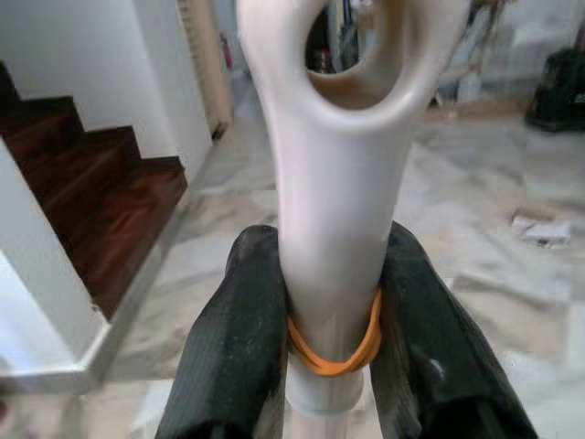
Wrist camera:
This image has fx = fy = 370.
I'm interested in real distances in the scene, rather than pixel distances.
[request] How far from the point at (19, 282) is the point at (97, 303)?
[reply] ~23.5 centimeters
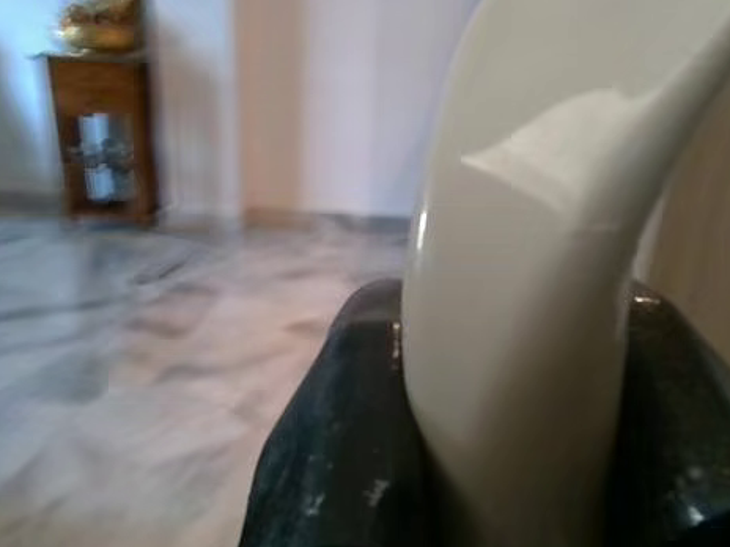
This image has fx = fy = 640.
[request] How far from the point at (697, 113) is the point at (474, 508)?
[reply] ~5.8 centimeters
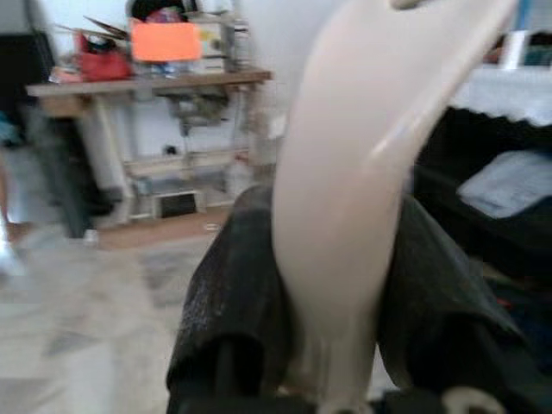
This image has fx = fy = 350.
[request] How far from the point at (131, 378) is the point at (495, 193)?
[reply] ~105.7 centimeters
